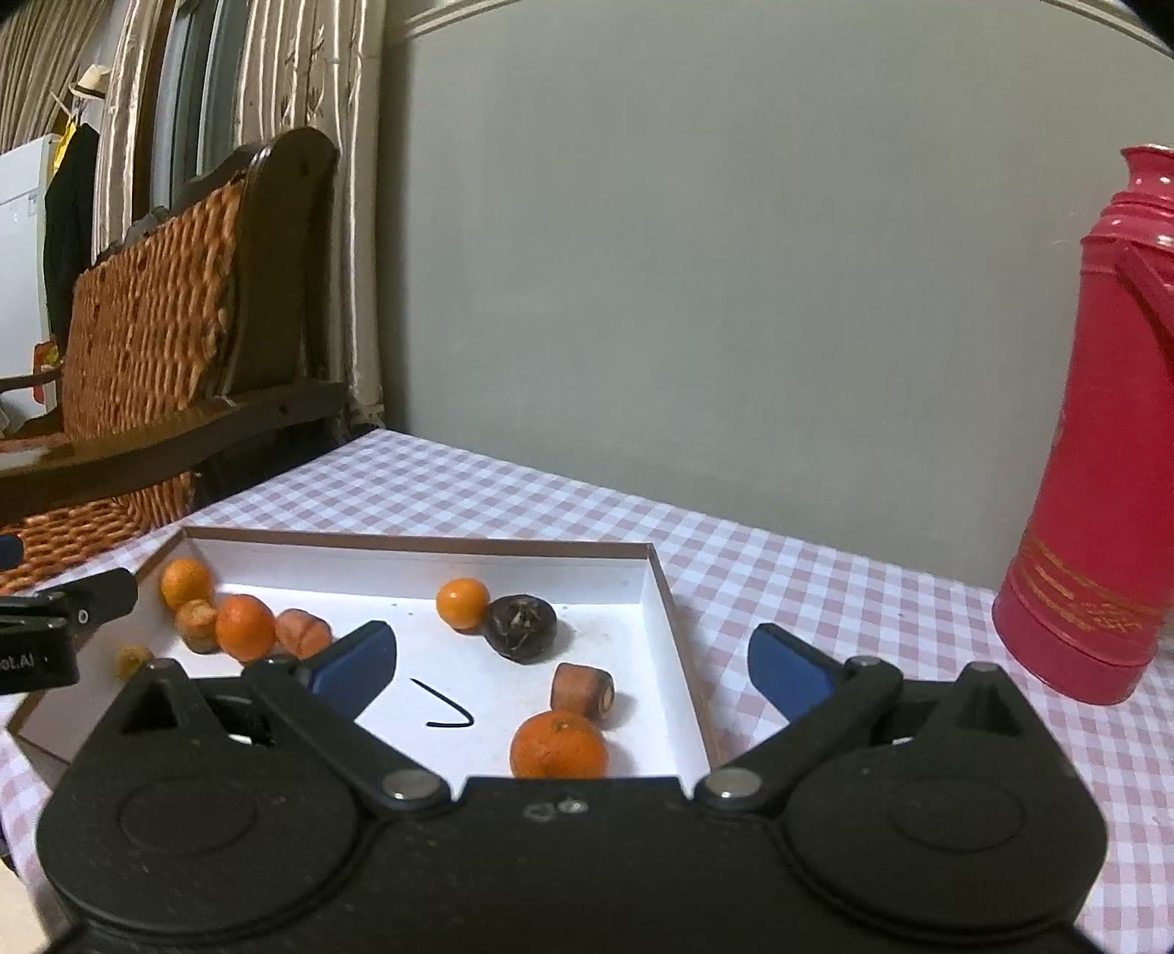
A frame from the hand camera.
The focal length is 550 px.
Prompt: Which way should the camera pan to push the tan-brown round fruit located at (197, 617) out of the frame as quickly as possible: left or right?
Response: right

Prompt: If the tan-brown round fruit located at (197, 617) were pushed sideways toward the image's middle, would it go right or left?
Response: right

